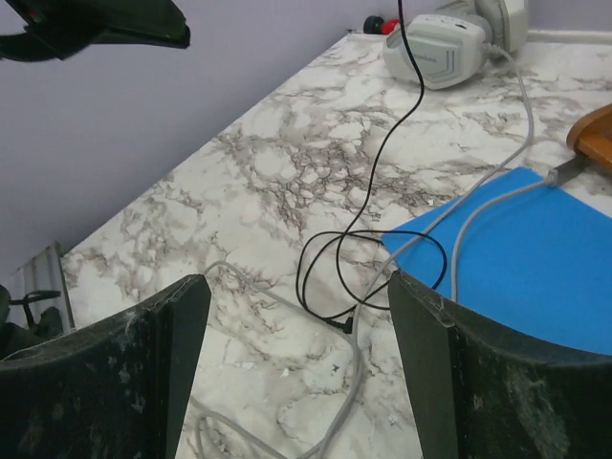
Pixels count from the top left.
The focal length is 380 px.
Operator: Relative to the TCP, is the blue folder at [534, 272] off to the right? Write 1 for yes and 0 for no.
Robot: 1
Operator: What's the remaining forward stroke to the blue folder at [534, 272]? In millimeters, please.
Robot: The gripper's remaining advance to be level with the blue folder at [534, 272] is 79 millimeters.
